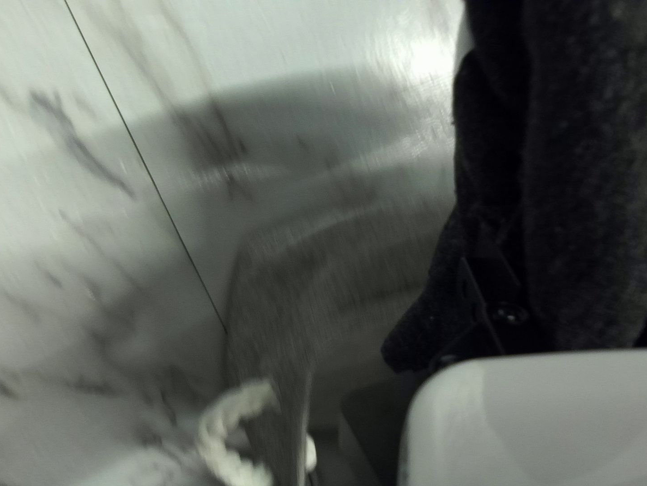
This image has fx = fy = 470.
Q: Straight-line distance, point column 546, row 282 to point column 281, row 465, in mm? Number only.
A: 221
Q: Straight-line distance, point column 154, row 215 to point column 141, row 99, in mm? Number only.
A: 66
Q: Straight-line distance, point column 263, row 278 to point column 622, row 379, in mm? Number only.
A: 239
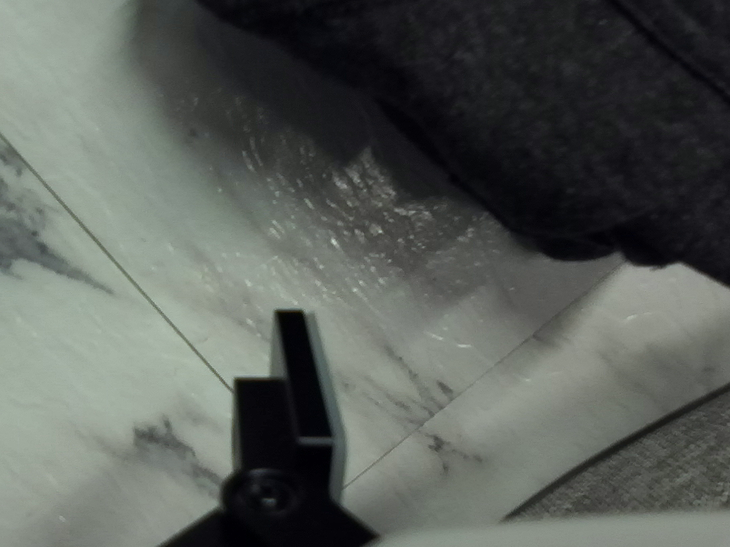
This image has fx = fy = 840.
Q: Straight-line distance, the sweatshirt near column 567, row 73 to point column 256, row 310, in mm? Number only.
A: 113
Q: Straight-line distance, point column 471, row 80 to point column 201, row 436, in mm? Number only.
A: 141
Q: Straight-line distance, point column 722, row 531 to point column 206, row 395, in mm? Number only.
A: 194
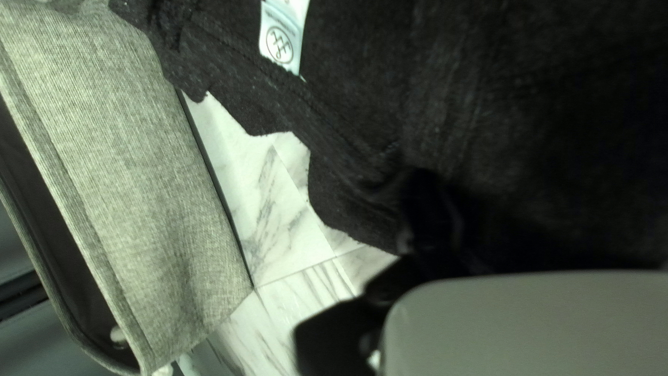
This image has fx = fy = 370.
Q: Straight-line distance, point column 187, row 196 to the dark cloth near column 487, row 104, in mm? Number only.
A: 254
Q: Straight-line distance, point column 485, row 80 to point column 326, row 237, in mm? Number only.
A: 185
Q: Straight-line distance, point column 545, row 99 to point column 272, row 100, in mm? Number only.
A: 100
